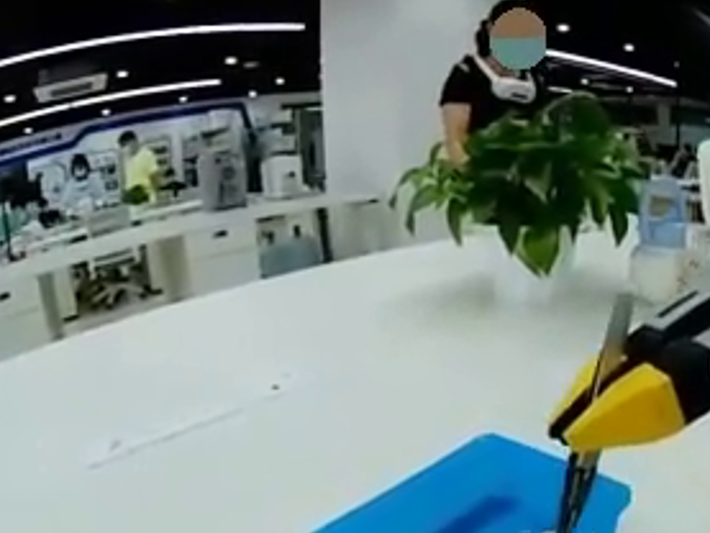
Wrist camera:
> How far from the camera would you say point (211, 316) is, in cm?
97.0 cm
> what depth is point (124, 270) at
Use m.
4.663 m
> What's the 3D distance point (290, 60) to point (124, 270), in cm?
279.0 cm
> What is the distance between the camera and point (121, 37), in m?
4.428 m
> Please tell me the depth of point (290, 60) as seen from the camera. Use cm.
567.2 cm
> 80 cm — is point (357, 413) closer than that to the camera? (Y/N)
Y
